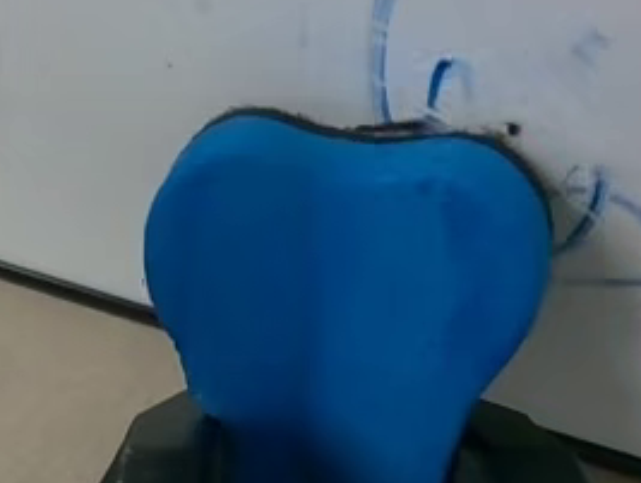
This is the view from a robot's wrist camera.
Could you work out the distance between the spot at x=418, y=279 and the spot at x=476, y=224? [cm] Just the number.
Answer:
0.6
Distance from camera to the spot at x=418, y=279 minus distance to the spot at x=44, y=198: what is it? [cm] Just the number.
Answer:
-4.0
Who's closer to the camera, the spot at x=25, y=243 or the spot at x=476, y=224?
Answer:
spot at x=476, y=224
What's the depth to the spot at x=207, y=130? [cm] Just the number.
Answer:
8.2
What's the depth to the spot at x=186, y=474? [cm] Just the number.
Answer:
7.5
